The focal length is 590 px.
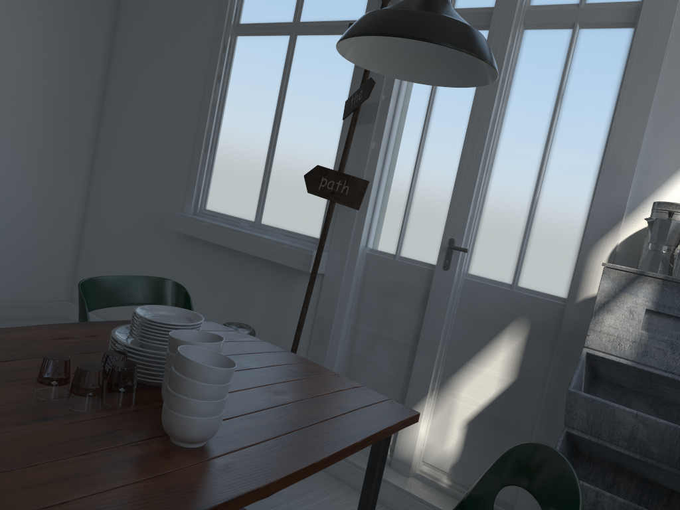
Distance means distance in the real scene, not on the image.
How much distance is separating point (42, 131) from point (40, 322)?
1.64m

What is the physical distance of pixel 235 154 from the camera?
4.32 meters

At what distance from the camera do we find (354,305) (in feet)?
11.8

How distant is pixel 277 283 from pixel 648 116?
92.6 inches

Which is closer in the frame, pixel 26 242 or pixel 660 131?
pixel 660 131

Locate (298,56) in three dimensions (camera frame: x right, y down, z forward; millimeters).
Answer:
(-281, -1415, 3989)

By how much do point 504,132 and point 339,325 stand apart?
57.9 inches

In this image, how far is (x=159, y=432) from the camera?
1.39 m

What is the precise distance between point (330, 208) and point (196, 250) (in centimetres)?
147

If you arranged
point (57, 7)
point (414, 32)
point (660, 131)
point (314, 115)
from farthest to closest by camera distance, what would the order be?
point (57, 7)
point (314, 115)
point (660, 131)
point (414, 32)

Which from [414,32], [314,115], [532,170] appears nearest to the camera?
[414,32]

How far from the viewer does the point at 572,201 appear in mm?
2868

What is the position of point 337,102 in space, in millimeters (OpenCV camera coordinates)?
(-15, -1044, 3768)

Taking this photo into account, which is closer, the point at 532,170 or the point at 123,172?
the point at 532,170

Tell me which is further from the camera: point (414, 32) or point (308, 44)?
point (308, 44)

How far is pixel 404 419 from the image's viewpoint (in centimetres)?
183

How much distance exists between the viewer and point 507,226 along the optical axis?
3.06 meters

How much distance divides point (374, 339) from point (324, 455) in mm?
2065

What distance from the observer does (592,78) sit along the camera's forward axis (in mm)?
2835

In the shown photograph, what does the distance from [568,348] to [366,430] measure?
1.49 m

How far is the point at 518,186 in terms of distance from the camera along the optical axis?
119 inches

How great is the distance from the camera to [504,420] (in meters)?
3.01

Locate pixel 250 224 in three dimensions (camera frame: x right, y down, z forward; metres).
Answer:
(-0.63, -0.29, 4.18)
